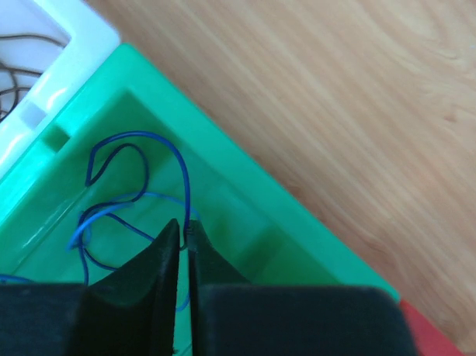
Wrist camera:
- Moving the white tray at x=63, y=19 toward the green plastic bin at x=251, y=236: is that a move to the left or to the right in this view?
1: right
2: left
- 1
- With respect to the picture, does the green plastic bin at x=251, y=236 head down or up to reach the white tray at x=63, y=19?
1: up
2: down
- 1
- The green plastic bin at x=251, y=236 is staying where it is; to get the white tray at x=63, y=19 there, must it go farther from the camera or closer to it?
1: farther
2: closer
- 1
